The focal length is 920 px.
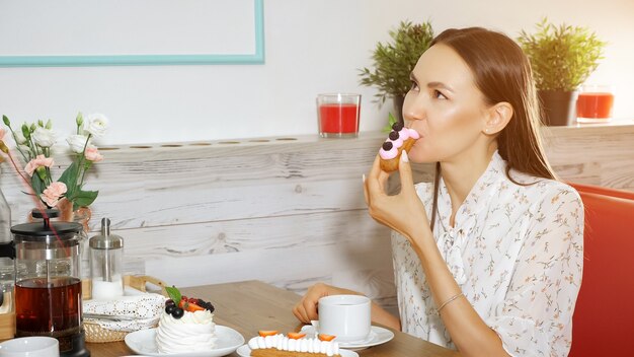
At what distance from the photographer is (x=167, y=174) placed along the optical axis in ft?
7.66

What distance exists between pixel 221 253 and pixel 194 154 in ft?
0.94

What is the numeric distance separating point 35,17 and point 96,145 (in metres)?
0.34

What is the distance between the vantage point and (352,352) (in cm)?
152

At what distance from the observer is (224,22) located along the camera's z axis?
2.43m

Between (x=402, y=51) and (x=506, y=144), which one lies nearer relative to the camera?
(x=506, y=144)

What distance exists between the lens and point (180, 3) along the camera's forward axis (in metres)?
2.37

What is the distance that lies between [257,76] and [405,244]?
2.23 ft

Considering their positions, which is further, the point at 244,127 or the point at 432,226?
the point at 244,127

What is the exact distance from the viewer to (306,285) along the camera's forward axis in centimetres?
259

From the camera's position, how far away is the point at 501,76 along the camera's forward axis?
187 centimetres

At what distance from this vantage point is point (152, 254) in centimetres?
236

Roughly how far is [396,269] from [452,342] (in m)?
0.25

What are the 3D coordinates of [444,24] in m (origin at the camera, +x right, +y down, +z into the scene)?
(0.39, -0.47, 2.80)

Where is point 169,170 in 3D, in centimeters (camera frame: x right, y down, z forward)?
(-37, -2, 233)

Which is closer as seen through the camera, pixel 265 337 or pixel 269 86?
pixel 265 337

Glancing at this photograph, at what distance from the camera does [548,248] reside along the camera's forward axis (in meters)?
1.73

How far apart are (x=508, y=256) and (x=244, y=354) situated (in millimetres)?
601

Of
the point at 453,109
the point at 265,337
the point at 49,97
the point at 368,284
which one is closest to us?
the point at 265,337

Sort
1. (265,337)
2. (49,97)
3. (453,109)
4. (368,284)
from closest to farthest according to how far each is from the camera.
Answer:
(265,337), (453,109), (49,97), (368,284)

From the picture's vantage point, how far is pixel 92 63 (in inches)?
89.7

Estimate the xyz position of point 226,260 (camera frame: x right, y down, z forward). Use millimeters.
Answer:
(-242, 218, 2467)

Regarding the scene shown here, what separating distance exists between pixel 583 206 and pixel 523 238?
0.20 meters
